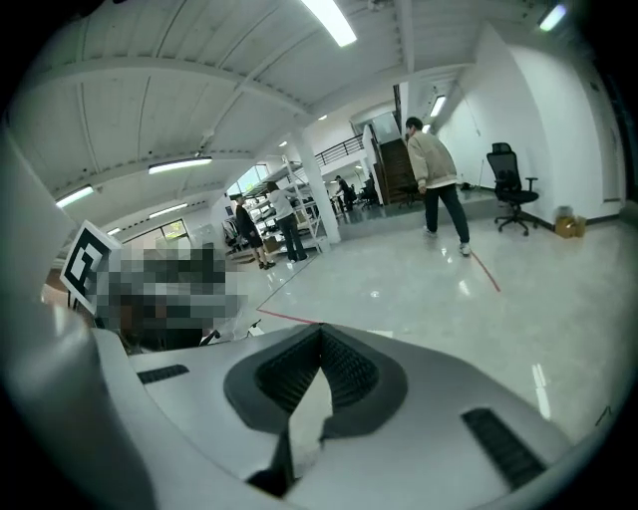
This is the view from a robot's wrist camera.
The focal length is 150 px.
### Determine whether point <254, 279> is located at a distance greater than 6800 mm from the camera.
no

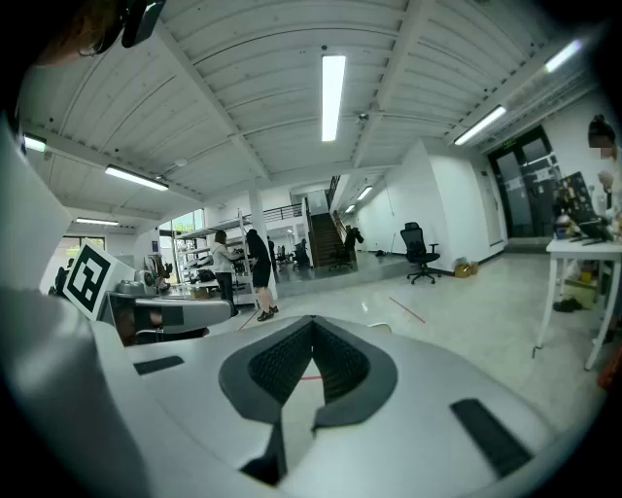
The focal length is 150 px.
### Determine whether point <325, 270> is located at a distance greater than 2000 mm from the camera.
yes

